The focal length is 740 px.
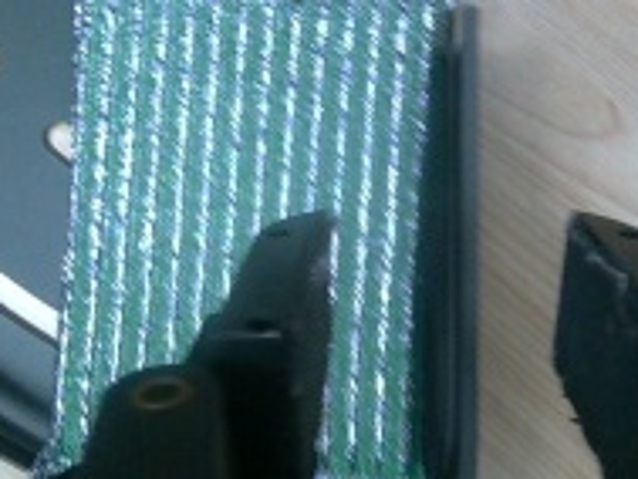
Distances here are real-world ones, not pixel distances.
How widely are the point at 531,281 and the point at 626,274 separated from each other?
0.098 m

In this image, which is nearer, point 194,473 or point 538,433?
point 194,473

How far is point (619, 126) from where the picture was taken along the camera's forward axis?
17.9cm

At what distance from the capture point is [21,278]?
0.192 metres

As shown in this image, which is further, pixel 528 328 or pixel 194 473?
pixel 528 328

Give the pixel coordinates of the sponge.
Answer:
[251, 173]

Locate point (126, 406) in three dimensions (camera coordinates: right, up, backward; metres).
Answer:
(-0.018, -0.016, -0.070)

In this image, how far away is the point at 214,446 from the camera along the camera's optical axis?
2.51 inches

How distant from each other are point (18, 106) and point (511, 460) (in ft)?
0.505

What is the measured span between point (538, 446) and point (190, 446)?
138 mm

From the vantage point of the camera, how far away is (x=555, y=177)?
180mm

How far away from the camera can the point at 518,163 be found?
0.181 metres

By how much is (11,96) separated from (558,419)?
0.161m

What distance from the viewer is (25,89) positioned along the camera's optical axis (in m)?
0.193

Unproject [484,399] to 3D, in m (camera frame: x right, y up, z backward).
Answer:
(0.042, -0.040, -0.181)

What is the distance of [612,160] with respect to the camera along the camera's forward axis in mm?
179

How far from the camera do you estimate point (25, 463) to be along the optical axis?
0.183 meters
